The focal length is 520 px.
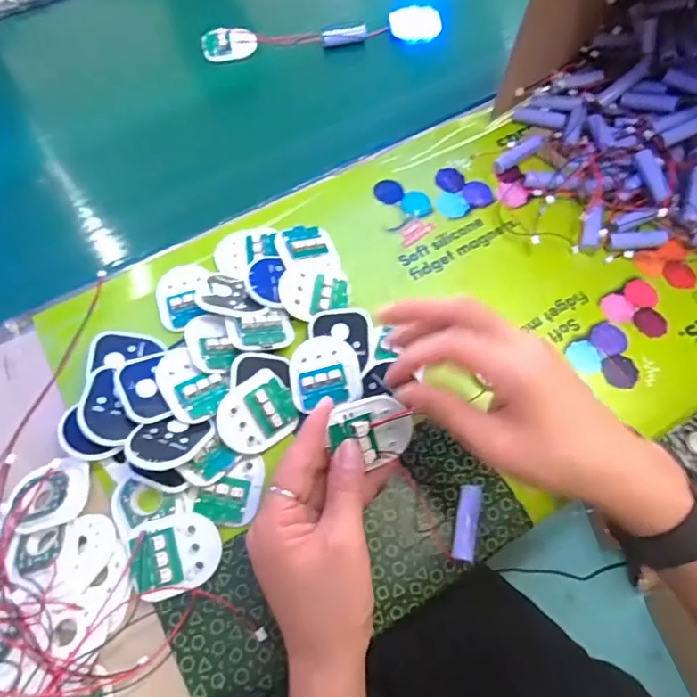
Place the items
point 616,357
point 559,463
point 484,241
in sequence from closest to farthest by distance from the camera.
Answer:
1. point 559,463
2. point 616,357
3. point 484,241

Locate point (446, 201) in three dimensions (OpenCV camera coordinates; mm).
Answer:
(90, -136, 484)

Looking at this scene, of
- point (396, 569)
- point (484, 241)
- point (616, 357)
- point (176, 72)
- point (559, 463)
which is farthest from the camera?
point (176, 72)

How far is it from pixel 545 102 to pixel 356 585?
482 millimetres

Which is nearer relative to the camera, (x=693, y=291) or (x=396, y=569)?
(x=396, y=569)

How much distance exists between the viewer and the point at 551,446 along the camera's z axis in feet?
0.910

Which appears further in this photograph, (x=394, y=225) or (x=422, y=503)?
(x=394, y=225)

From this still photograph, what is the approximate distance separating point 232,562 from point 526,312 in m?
0.302

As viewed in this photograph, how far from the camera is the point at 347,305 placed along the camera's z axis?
1.415 ft

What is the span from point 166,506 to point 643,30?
0.603 metres

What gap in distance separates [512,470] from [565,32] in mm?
439

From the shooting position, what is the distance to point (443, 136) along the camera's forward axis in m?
0.518

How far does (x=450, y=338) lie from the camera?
0.293 metres

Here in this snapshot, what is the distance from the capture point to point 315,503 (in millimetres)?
339

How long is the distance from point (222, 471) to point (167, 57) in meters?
0.990

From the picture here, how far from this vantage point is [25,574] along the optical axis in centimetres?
33.4

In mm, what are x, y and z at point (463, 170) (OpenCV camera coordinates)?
(111, -171, 504)

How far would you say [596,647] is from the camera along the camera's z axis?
0.930 m

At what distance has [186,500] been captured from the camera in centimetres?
36.5

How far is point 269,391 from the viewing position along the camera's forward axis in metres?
0.380

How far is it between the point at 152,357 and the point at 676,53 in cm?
54.7

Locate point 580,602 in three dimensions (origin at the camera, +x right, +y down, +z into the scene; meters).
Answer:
(0.423, 0.464, 0.953)

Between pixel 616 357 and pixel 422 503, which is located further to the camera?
pixel 616 357
